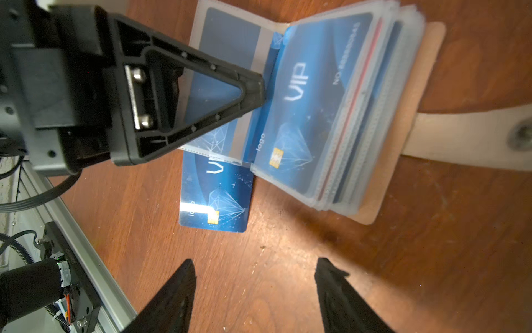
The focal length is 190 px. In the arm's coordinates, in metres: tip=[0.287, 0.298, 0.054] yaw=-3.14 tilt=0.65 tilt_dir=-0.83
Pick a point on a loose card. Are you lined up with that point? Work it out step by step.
Loose card: pixel (216, 202)
Where the gripper would land, going straight down: (286, 239)
Error right in the picture ≈ -0.054 m
Error up in the picture ≈ 0.022 m
Picture right, in the arm's axes = (cos(yaw), sin(yaw)) = (cos(-3.14), sin(-3.14)) = (-1.000, -0.002)
Picture up, in the arm's axes = (-sin(yaw), cos(yaw)) = (0.002, -1.000)
Move = error right × picture right + error up × picture up = -0.054 × (-1.000, -0.002) + 0.022 × (0.002, -1.000) = (0.054, -0.022) m
Goal = tip + move = (0.287, 0.298) + (0.054, -0.022) = (0.341, 0.276) m
Length of the move = √(0.054² + (-0.022)²) = 0.058 m
Lined up (within 0.02 m)? 0.058 ≥ 0.02, so no
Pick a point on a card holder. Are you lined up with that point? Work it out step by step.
Card holder: pixel (402, 120)
Where the gripper would land, going straight down: (286, 239)
Error right in the picture ≈ 0.066 m
Error up in the picture ≈ 0.073 m
Picture right, in the arm's axes = (cos(yaw), sin(yaw)) = (cos(-3.14), sin(-3.14)) = (-1.000, -0.002)
Picture up, in the arm's axes = (-sin(yaw), cos(yaw)) = (0.002, -1.000)
Move = error right × picture right + error up × picture up = 0.066 × (-1.000, -0.002) + 0.073 × (0.002, -1.000) = (-0.066, -0.073) m
Goal = tip + move = (0.287, 0.298) + (-0.066, -0.073) = (0.221, 0.225) m
Length of the move = √((-0.066)² + (-0.073)²) = 0.098 m
Lined up (within 0.02 m)? 0.098 ≥ 0.02, so no
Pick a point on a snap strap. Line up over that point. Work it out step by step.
Snap strap: pixel (475, 138)
Where the gripper would land, going straight down: (286, 239)
Error right in the picture ≈ 0.094 m
Error up in the picture ≈ 0.063 m
Picture right, in the arm's axes = (cos(yaw), sin(yaw)) = (cos(-3.14), sin(-3.14)) = (-1.000, -0.002)
Picture up, in the arm's axes = (-sin(yaw), cos(yaw)) = (0.002, -1.000)
Move = error right × picture right + error up × picture up = 0.094 × (-1.000, -0.002) + 0.063 × (0.002, -1.000) = (-0.094, -0.063) m
Goal = tip + move = (0.287, 0.298) + (-0.094, -0.063) = (0.193, 0.235) m
Length of the move = √((-0.094)² + (-0.063)²) = 0.113 m
Already lined up (within 0.02 m)? 0.113 ≥ 0.02, so no
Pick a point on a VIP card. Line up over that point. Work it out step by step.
VIP card: pixel (305, 95)
Where the gripper would land, going straight down: (286, 239)
Error right in the picture ≈ 0.019 m
Error up in the picture ≈ 0.085 m
Picture right, in the arm's axes = (cos(yaw), sin(yaw)) = (cos(-3.14), sin(-3.14)) = (-1.000, -0.002)
Picture up, in the arm's axes = (-sin(yaw), cos(yaw)) = (0.002, -1.000)
Move = error right × picture right + error up × picture up = 0.019 × (-1.000, -0.002) + 0.085 × (0.002, -1.000) = (-0.019, -0.085) m
Goal = tip + move = (0.287, 0.298) + (-0.019, -0.085) = (0.268, 0.213) m
Length of the move = √((-0.019)² + (-0.085)²) = 0.087 m
Already lined up (within 0.02 m)? 0.087 ≥ 0.02, so no
